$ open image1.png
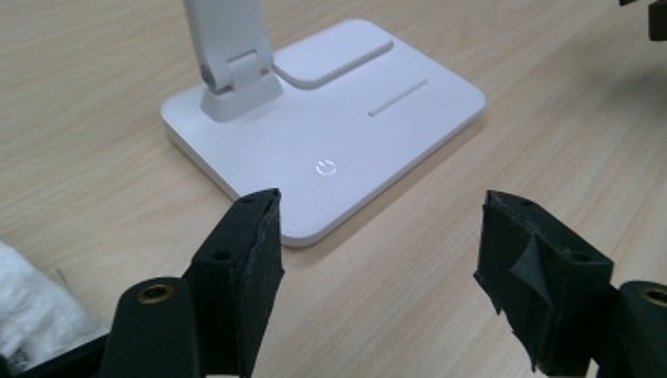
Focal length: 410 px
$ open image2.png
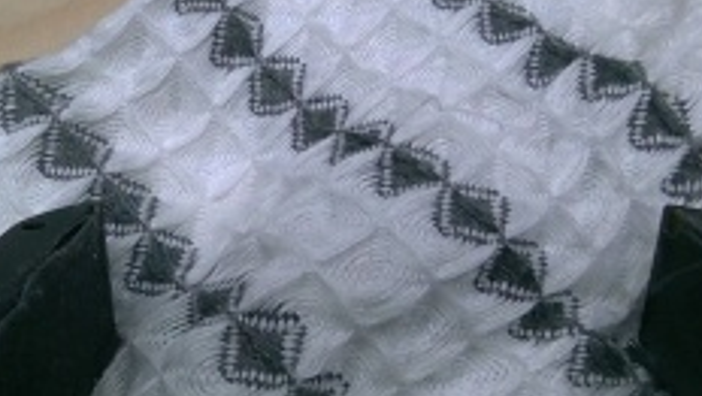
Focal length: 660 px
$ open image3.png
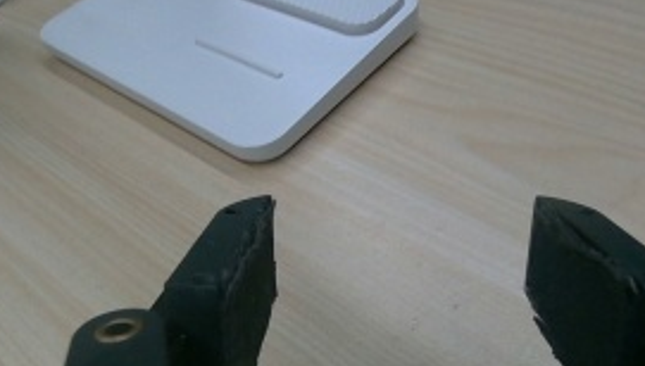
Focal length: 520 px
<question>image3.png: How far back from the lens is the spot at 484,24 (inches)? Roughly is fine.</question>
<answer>10 in</answer>
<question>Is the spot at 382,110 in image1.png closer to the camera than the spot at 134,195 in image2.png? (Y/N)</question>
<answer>N</answer>
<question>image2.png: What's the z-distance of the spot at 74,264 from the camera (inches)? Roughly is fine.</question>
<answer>3 in</answer>
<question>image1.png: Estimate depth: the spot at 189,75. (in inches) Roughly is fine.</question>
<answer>11 in</answer>
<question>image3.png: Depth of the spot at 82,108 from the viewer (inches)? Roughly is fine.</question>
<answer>10 in</answer>
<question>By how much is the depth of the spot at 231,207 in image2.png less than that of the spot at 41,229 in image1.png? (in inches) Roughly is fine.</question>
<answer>4 in</answer>
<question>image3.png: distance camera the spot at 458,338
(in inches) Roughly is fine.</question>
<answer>6 in</answer>
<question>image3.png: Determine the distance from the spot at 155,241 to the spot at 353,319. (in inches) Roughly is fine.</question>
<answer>3 in</answer>
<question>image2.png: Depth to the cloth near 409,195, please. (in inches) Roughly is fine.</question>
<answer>4 in</answer>
